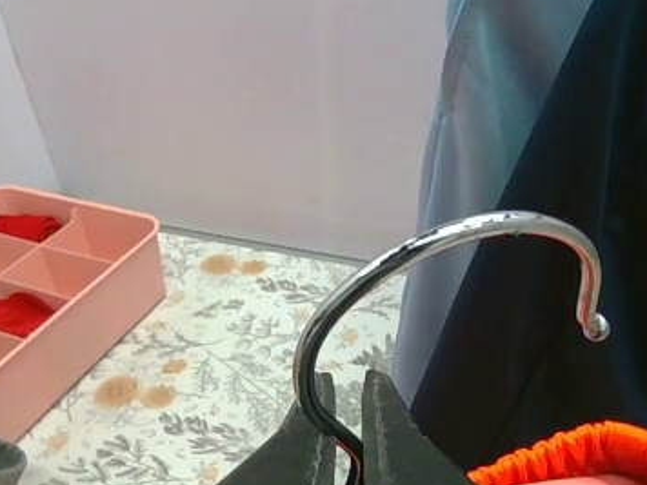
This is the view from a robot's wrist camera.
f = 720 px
point (269, 267) depth (from camera) (cm) = 79
distance camera to point (208, 244) (cm) = 84
point (506, 382) depth (cm) = 34
point (29, 255) range from camera (cm) = 71
point (613, 98) depth (cm) = 27
